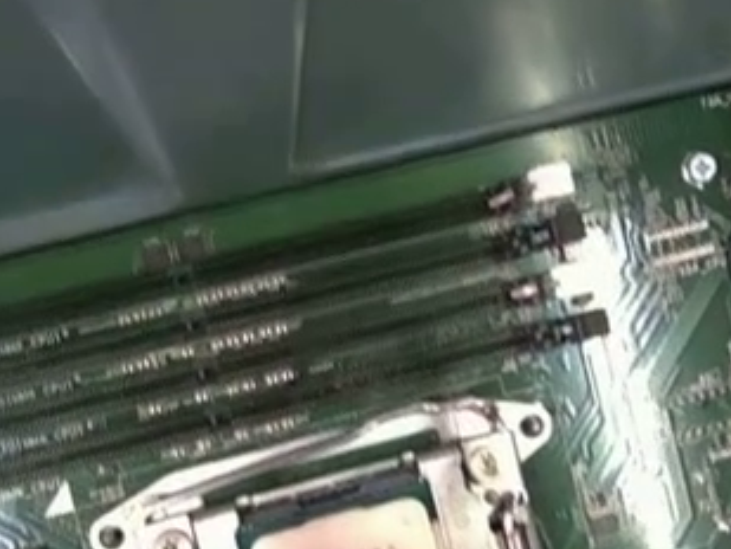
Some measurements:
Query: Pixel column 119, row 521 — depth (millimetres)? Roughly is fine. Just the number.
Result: 197
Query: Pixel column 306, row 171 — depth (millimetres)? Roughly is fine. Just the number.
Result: 201
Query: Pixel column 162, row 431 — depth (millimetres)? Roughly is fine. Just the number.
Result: 199
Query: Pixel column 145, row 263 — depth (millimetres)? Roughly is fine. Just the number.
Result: 204
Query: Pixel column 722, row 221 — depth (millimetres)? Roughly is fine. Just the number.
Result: 218
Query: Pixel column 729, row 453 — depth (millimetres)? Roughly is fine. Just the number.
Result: 213
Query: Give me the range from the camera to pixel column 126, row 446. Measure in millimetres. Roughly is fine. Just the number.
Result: 199
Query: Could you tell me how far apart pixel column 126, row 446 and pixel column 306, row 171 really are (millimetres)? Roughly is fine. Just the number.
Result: 70
